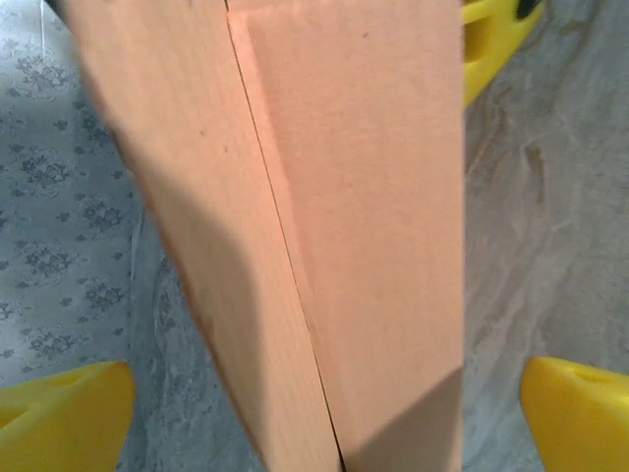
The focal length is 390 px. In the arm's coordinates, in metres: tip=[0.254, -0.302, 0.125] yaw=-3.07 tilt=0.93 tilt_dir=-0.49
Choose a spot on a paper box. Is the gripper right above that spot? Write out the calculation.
Paper box: at (364, 226)
Spot straight below the gripper: (345, 375)
Error right in the image: about 0.017 m
Error up in the image: about 0.037 m
Image right, in the arm's axes = (cos(yaw), sin(yaw)) = (cos(-3.07), sin(-3.07)) = (-0.997, -0.072)
Image up, in the arm's axes = (-sin(yaw), cos(yaw)) = (0.072, -0.997)
Move = error right * image right + error up * image up = 0.017 * (-0.997, -0.072) + 0.037 * (0.072, -0.997) = (-0.014, -0.038) m
New position = tip + move = (0.254, -0.302) + (-0.014, -0.038) = (0.240, -0.340) m
Distance to move = sqrt((-0.014)^2 + (-0.038)^2) = 0.040 m
Lined up (within 0.02 m)? 0.040 >= 0.02, so no
